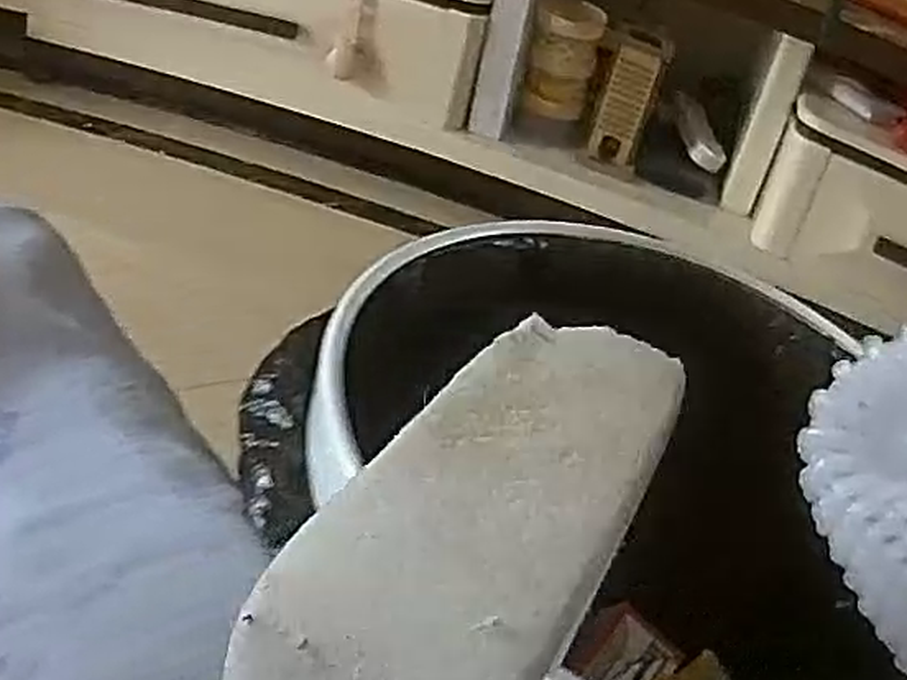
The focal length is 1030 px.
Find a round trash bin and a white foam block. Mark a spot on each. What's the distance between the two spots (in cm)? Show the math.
Round trash bin: at (722, 560), depth ≈ 32.1 cm
White foam block: at (393, 649), depth ≈ 9.5 cm
Gap across the image ≈ 11.2 cm
Depth gap = 32.1 − 9.5 = 22.6 cm
Total distance = √(gap across the image² + depth gap²) = √(11.2² + 22.6²) = 25.2 cm
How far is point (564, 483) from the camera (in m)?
0.115
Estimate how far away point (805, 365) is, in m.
0.313
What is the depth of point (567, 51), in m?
1.168
